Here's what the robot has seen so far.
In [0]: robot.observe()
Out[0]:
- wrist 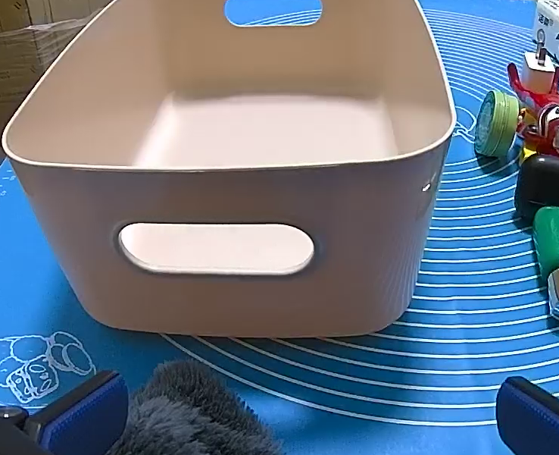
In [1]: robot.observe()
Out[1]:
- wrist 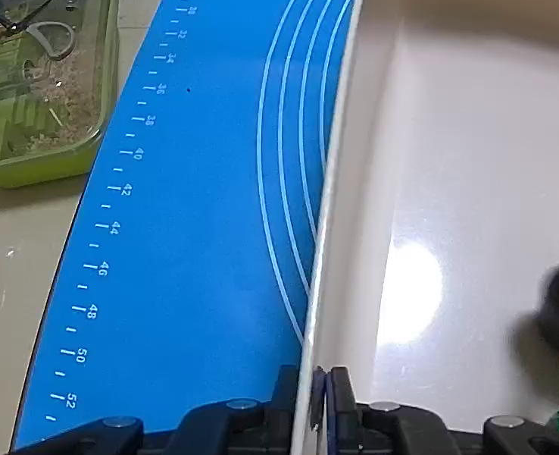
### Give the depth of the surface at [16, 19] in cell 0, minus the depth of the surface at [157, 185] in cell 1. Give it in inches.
27.8 inches

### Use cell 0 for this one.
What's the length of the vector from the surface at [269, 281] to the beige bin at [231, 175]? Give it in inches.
2.5 inches

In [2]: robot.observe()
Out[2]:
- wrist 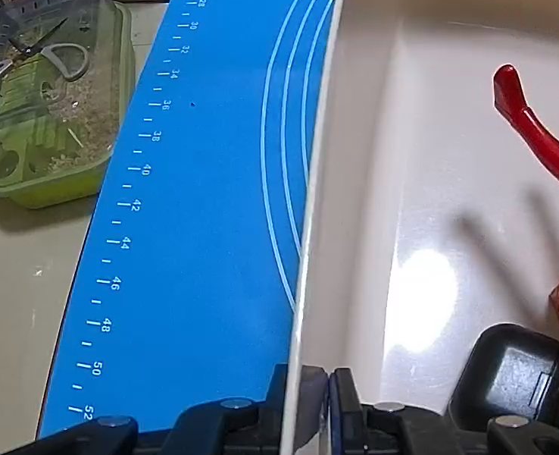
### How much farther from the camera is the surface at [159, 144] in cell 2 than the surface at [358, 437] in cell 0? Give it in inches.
1.5 inches

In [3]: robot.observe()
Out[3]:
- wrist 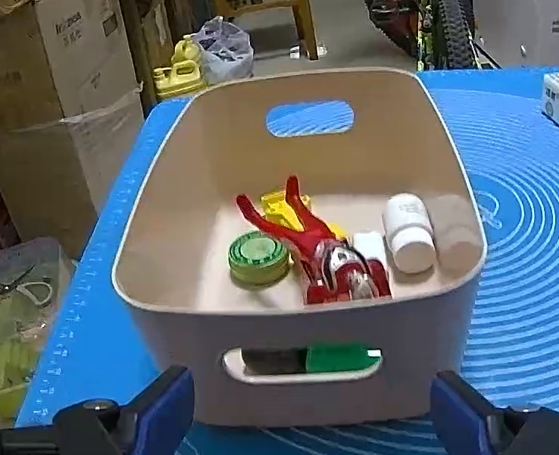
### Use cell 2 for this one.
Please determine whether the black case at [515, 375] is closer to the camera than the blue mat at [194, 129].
yes

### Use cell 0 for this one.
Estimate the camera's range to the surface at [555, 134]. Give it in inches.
13.6 inches

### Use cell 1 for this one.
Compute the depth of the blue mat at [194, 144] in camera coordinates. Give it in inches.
10.6 inches

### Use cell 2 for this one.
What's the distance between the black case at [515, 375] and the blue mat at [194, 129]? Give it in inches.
7.5 inches

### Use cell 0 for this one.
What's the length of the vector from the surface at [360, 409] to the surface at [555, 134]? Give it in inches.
9.0 inches

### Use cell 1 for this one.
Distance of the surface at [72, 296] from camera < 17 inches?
yes

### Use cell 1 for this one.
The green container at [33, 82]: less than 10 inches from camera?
no

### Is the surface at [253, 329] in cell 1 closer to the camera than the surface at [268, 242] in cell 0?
yes

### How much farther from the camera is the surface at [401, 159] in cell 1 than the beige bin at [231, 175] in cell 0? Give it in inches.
2.2 inches

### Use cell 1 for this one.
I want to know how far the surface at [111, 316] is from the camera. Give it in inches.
9.2 inches

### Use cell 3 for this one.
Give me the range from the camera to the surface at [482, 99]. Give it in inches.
27.3 inches

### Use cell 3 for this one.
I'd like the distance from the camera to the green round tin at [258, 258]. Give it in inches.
17.7 inches

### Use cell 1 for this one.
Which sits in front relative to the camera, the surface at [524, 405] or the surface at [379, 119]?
the surface at [524, 405]

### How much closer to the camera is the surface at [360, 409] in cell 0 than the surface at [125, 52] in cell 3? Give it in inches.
43.6 inches

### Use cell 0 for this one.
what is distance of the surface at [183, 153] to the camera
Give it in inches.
16.8 inches

